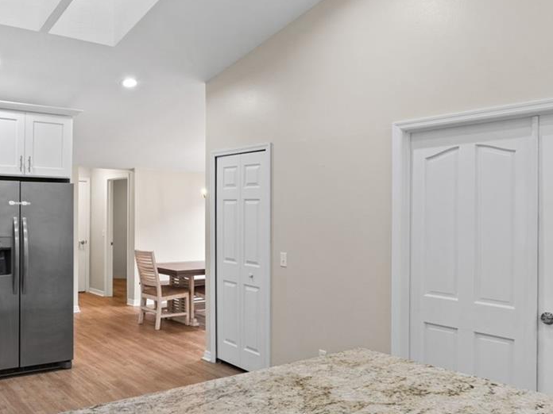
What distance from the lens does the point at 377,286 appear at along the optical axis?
3.69 metres

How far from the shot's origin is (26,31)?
3631 millimetres

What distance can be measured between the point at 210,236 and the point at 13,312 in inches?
75.8

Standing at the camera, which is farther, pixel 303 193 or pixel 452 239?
pixel 303 193

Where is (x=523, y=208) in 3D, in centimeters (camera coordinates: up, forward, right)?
(-1, 318, 125)

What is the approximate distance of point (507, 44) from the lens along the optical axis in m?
3.19

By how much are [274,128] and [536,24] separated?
6.23 feet

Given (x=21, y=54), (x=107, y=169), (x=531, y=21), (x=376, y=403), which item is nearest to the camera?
(x=376, y=403)

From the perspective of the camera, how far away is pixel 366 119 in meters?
3.78

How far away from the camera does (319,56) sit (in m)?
4.08

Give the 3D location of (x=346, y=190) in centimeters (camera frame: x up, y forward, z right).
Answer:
(11, 388, 44)

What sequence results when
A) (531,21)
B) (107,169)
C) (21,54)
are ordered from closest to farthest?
(531,21), (21,54), (107,169)

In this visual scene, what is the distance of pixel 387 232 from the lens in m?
3.64

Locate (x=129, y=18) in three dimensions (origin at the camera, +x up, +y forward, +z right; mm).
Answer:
(1449, 3926, -1146)

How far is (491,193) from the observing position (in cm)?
331

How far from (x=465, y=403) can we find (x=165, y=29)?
3.45 m

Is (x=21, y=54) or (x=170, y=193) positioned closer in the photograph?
(x=21, y=54)

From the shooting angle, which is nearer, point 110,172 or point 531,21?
point 531,21

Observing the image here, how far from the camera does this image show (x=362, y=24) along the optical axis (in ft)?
12.5

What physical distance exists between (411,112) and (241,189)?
1.70 meters

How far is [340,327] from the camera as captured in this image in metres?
3.90

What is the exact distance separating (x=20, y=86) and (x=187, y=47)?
158cm

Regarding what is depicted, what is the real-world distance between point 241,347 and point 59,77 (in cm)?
291
